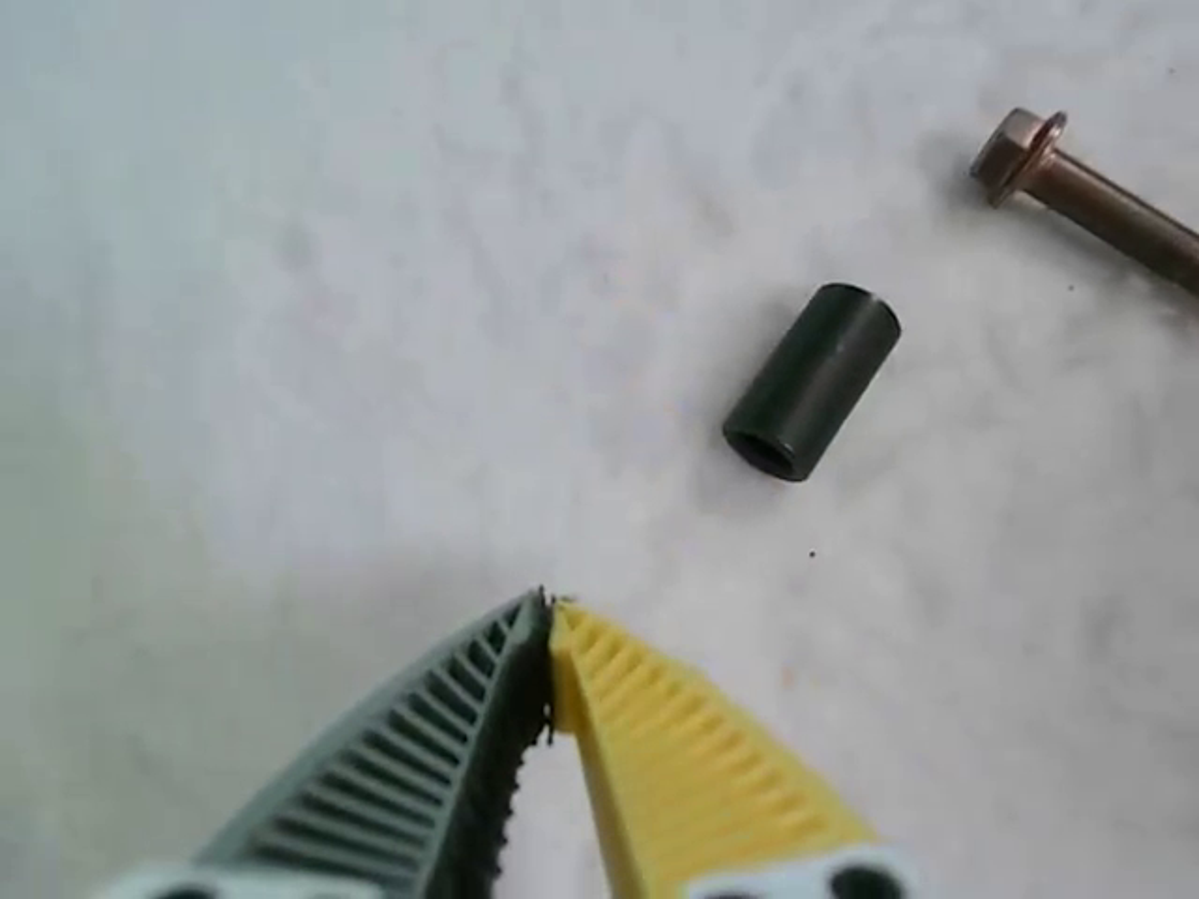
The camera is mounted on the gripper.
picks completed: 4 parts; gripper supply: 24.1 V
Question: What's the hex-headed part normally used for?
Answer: Fastening parts together

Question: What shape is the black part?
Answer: A hollow cylinder

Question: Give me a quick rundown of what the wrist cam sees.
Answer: A pale, slightly mottled surface with a dark hollow cylinder lying on it and a coppery flanged bolt running off the right edge. Two ribbed gripper fingers, one grey and one yellow, come in from the bottom with their tips together.

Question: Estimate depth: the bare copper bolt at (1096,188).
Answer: Approx. 17.3 cm.

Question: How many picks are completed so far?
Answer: 4 parts

